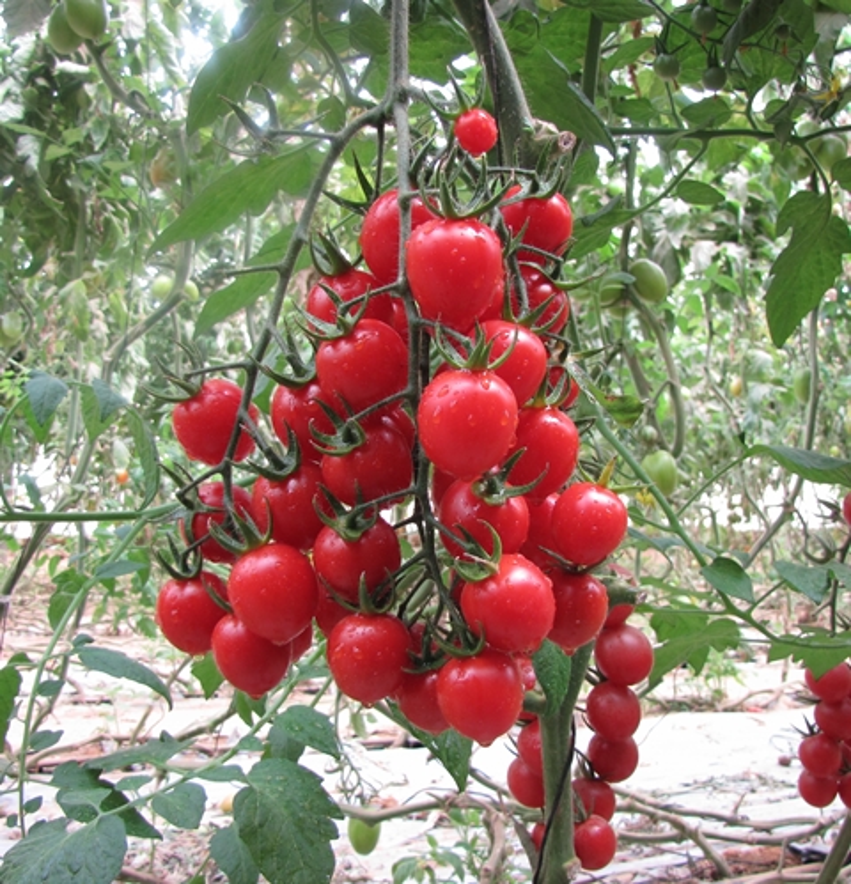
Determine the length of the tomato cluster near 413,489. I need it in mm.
173 mm.

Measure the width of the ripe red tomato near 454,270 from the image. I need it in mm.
30 mm.

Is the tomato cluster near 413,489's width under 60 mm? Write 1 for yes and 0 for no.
0

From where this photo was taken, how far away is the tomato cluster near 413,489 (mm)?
342 mm.

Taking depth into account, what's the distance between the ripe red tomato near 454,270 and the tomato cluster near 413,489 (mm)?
61 mm.

